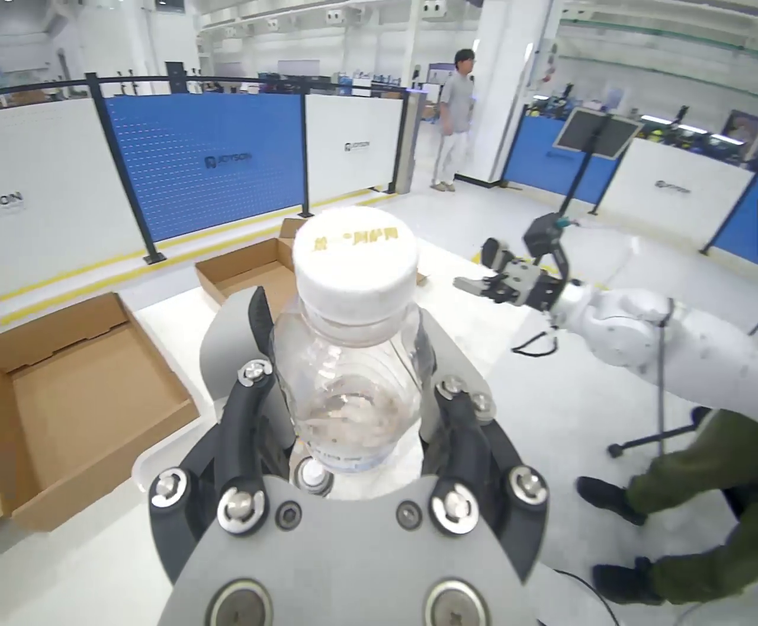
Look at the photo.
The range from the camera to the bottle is 0.095 meters.
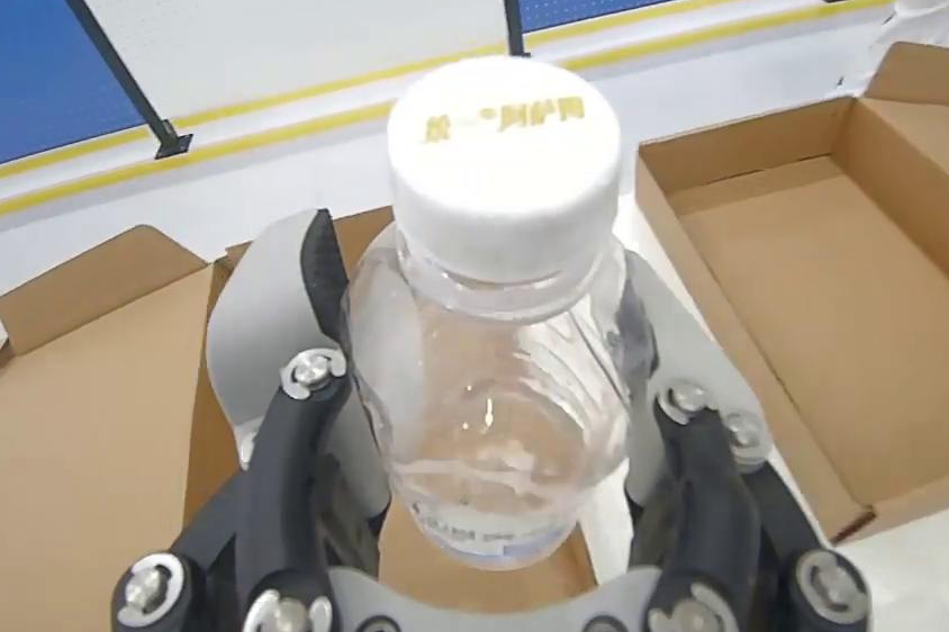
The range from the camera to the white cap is 0.082 meters.
